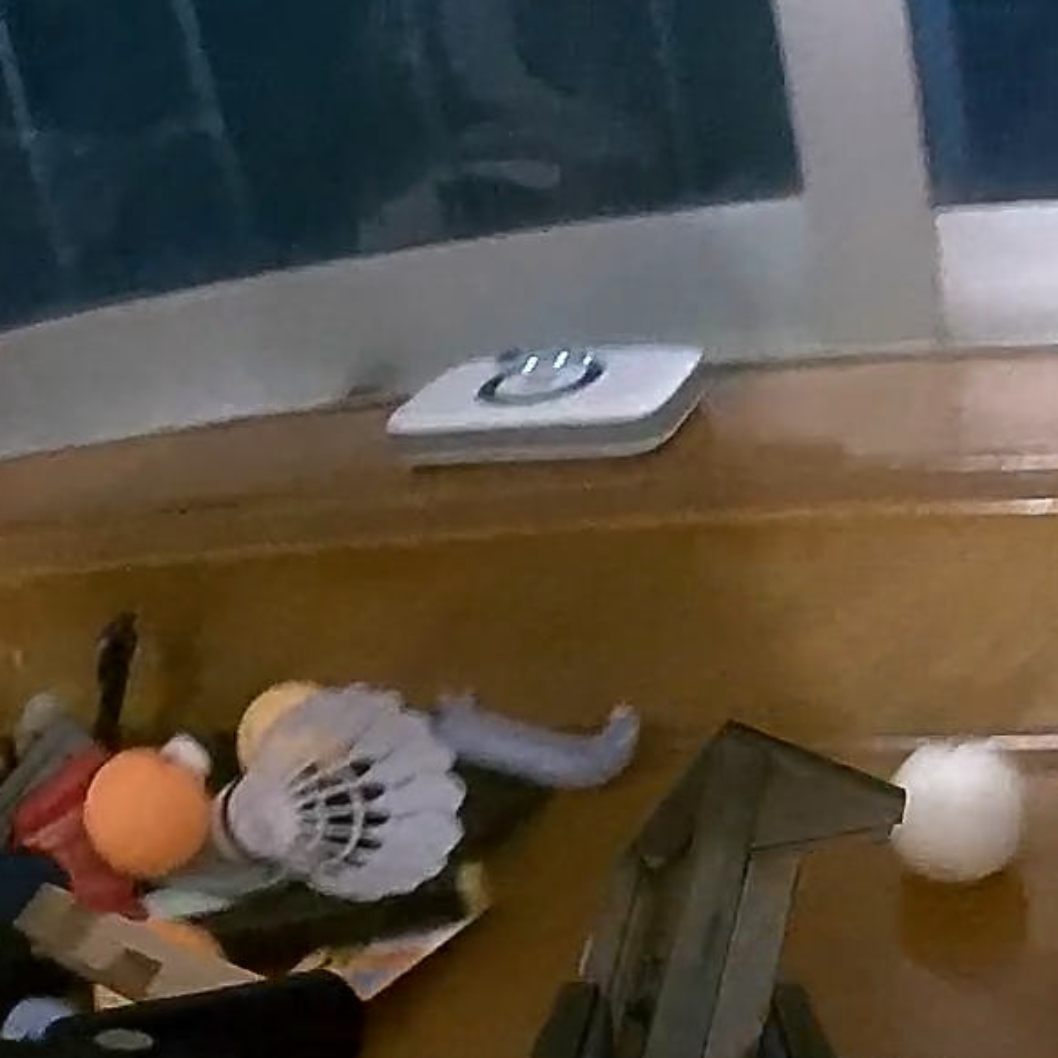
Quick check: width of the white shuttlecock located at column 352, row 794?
Approximately 6.6 centimeters

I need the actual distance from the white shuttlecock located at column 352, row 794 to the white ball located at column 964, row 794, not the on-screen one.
Approximately 18.3 centimeters

